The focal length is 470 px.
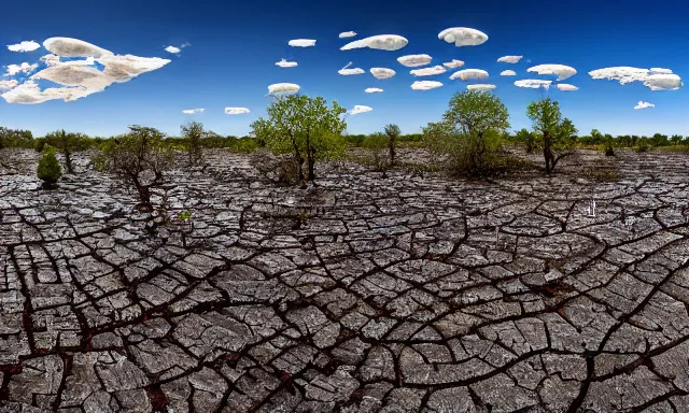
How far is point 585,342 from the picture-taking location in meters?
5.47

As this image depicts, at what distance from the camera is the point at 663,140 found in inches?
1298

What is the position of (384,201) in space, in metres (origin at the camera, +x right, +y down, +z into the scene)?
(1.05, -0.13, 12.29)

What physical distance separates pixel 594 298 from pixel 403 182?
9393mm

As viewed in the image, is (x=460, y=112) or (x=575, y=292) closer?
(x=575, y=292)

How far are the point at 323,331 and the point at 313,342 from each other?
0.81 feet

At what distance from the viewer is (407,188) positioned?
14.2m

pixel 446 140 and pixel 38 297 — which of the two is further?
pixel 446 140

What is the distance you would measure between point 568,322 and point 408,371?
7.56ft

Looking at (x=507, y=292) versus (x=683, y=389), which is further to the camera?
(x=507, y=292)

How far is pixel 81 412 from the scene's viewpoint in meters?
4.48

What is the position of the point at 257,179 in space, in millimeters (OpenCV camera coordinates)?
(-3071, -973, 16734)

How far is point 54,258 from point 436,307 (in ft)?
20.7

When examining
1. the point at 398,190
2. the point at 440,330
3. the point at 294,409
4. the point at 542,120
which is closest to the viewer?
the point at 294,409

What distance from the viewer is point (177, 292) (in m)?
6.80

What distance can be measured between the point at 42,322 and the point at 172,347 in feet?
6.03

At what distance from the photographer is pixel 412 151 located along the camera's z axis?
2900 centimetres

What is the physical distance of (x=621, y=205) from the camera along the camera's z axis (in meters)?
10.9

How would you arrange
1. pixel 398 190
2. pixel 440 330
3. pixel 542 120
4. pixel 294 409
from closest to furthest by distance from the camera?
1. pixel 294 409
2. pixel 440 330
3. pixel 398 190
4. pixel 542 120

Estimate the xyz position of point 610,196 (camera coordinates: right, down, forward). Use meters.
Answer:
(6.84, -0.26, 12.12)

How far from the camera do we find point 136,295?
21.9 ft

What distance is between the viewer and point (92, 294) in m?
6.66

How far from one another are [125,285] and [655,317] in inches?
283
